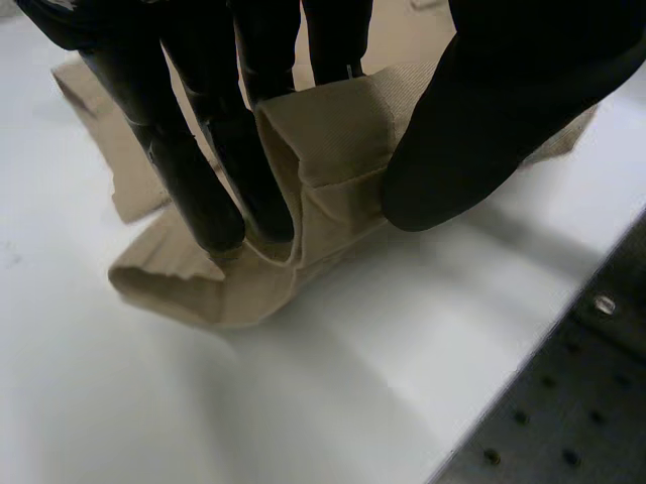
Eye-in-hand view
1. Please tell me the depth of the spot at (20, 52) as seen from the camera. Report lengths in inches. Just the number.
22.9
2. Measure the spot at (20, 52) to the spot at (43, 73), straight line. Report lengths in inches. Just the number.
3.9
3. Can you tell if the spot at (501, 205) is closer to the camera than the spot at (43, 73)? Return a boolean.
true
